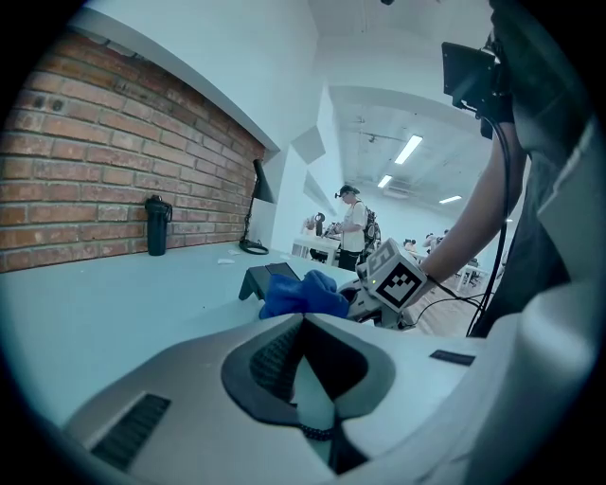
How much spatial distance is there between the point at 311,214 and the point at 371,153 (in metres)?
3.254

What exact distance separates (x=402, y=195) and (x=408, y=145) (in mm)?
2590

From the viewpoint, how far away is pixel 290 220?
3.812 ft

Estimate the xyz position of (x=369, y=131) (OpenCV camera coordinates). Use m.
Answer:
(1.671, -2.784, 2.875)

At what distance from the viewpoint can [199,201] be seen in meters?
0.577

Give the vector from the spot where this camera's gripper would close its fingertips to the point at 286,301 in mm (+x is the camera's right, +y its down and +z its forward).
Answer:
(-36, 47, 118)

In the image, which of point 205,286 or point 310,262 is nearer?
point 205,286

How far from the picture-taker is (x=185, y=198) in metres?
0.505

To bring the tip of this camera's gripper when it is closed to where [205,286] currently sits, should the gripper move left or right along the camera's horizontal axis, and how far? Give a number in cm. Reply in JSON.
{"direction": "left", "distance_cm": 27.2}

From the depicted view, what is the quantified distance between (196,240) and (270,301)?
0.607 m

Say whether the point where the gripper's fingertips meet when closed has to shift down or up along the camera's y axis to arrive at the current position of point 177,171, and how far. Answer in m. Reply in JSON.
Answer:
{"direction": "up", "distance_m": 0.338}

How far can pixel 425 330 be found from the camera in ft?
4.955

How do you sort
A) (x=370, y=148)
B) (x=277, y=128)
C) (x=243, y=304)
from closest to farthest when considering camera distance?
(x=243, y=304), (x=277, y=128), (x=370, y=148)

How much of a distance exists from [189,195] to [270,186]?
0.532 metres

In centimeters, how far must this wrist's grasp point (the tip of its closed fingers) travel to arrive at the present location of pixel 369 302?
13.6

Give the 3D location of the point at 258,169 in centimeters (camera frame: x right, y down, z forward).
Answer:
(-24.9, -41.0, 73.6)

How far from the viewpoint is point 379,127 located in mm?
2640

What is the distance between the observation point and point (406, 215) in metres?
4.952

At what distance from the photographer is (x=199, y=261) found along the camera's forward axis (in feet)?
1.512

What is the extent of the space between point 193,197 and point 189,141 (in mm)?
248

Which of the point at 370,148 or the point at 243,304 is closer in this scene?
the point at 243,304

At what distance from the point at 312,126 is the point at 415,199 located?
6.106 metres

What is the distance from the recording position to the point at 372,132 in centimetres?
287.3

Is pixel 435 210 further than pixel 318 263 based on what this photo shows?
Yes

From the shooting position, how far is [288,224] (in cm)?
115.0

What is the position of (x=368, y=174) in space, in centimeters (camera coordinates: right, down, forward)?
(260.4, -266.7, 508.9)

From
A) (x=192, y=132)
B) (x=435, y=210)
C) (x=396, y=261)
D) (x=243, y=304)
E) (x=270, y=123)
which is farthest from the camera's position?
(x=435, y=210)
